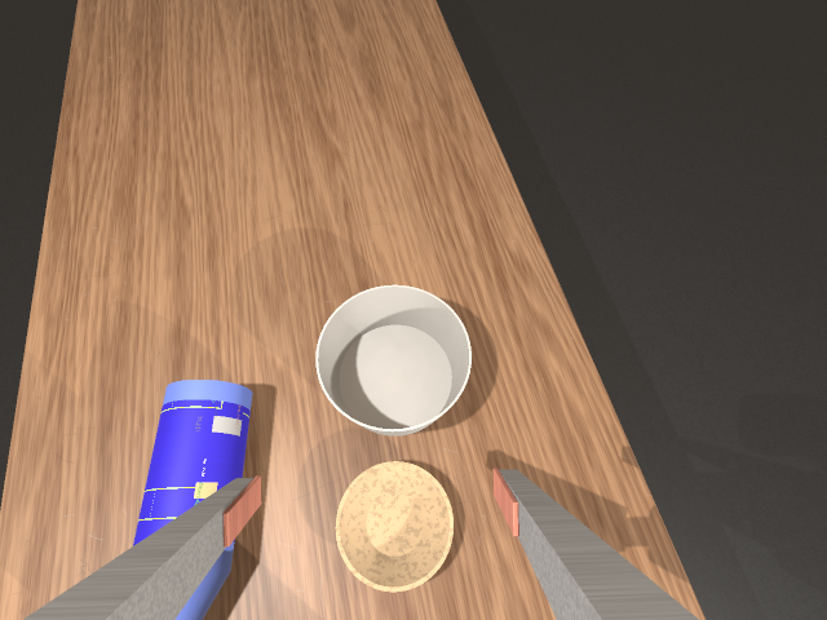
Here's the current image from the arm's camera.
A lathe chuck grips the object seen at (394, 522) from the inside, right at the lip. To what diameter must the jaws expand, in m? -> 0.080
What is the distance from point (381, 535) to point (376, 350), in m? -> 0.150
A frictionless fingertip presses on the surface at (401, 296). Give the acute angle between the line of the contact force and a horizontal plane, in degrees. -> 8
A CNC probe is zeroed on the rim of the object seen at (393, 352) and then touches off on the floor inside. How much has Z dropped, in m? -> 0.058
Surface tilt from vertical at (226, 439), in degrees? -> 36
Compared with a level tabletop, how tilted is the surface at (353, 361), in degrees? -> 0
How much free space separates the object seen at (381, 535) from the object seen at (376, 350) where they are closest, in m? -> 0.020
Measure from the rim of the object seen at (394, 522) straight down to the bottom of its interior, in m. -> 0.018
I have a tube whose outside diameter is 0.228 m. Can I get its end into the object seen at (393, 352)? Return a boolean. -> False
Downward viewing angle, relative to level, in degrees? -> 64
